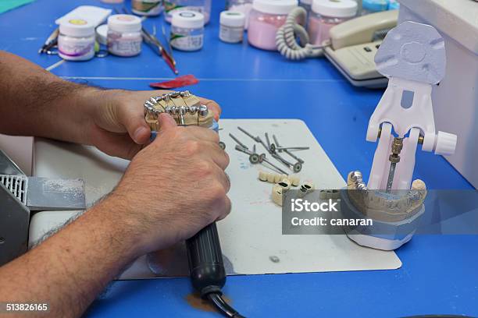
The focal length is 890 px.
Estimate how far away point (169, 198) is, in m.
0.75
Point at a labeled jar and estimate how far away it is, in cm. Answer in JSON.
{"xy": [124, 35], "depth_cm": 113.0}
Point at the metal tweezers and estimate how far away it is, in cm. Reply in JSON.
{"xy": [157, 46], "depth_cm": 117.0}
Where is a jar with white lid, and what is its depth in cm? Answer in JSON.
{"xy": [76, 40], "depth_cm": 109.4}
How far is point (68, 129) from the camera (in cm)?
89.4
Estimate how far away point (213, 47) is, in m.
1.20
